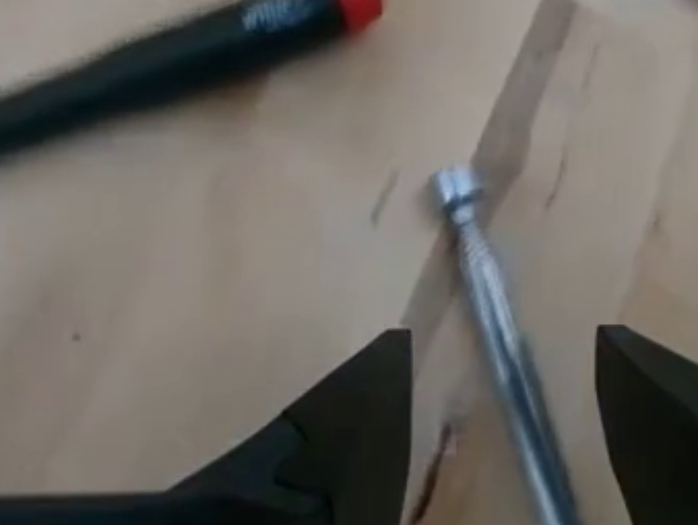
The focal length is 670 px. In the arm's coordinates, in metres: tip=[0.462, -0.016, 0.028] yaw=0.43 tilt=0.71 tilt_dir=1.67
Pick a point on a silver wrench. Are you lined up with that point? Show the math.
Silver wrench: at (562, 519)
Spot straight below the gripper: (448, 369)
Offset right in the image ≈ 0.023 m
Offset up in the image ≈ -0.029 m
Image right, in the arm's axes = (cos(yaw), sin(yaw)) = (cos(0.43), sin(0.43)) = (0.909, 0.417)
Image up, in the arm's axes = (-sin(yaw), cos(yaw)) = (-0.417, 0.909)
Move = offset right × image right + offset up × image up = 0.023 × (0.909, 0.417) + (-0.029) × (-0.417, 0.909) = (0.033, -0.017) m
New position = tip + move = (0.462, -0.016) + (0.033, -0.017) = (0.495, -0.033) m
Distance to move = √(0.033² + (-0.017)²) = 0.037 m
Lined up (within 0.02 m)? 0.037 ≥ 0.02, so no
